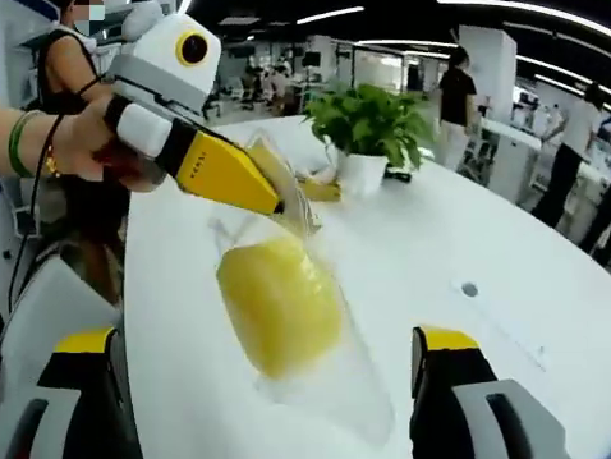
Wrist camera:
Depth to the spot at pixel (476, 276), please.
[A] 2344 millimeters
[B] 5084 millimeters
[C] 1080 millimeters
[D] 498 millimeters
D

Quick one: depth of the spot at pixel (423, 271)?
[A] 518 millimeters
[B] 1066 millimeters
A

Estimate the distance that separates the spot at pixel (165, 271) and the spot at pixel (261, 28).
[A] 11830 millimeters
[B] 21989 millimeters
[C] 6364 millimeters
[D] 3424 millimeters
C

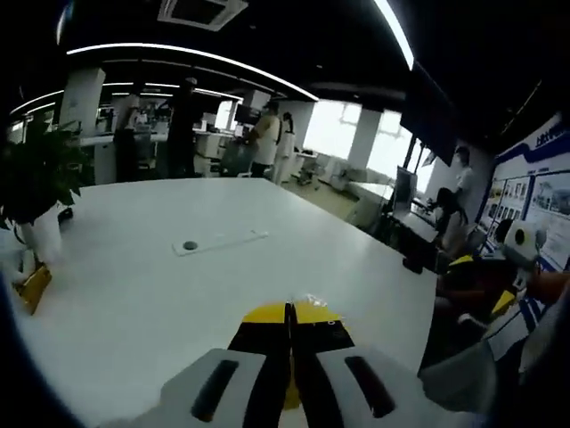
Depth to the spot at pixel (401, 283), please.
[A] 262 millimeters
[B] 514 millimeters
B

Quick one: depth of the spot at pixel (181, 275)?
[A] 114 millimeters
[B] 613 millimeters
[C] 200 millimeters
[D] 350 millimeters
D

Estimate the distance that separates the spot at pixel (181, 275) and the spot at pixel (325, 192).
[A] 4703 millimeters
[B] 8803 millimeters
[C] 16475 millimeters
A

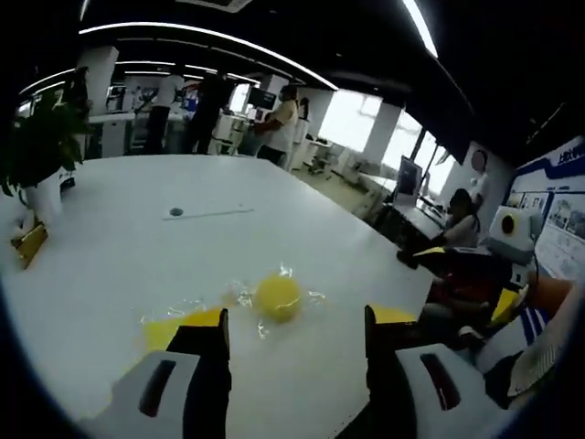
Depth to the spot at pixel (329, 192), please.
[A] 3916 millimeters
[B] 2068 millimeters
A

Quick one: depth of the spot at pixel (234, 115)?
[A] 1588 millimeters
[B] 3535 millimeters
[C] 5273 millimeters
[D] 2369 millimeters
C

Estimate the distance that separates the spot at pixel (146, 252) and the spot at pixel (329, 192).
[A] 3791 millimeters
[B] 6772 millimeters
A

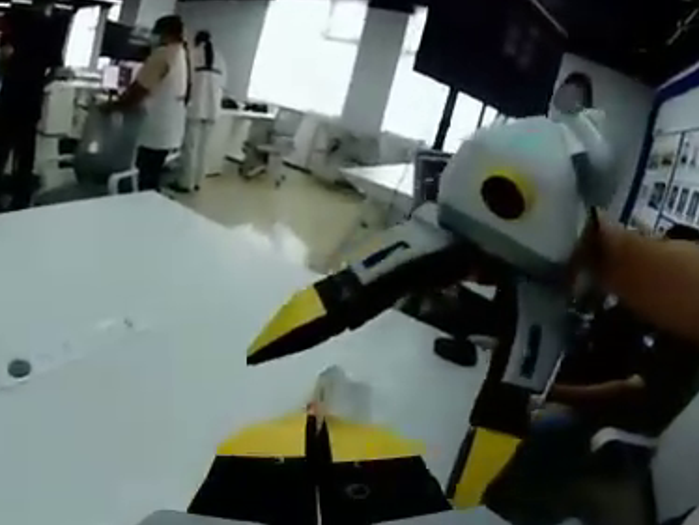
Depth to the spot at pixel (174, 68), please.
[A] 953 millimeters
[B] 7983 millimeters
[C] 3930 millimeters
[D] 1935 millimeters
D

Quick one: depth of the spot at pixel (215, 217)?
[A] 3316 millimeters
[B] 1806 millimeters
A

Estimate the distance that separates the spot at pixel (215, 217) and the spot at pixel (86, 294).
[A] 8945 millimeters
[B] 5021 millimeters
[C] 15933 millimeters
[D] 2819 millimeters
D

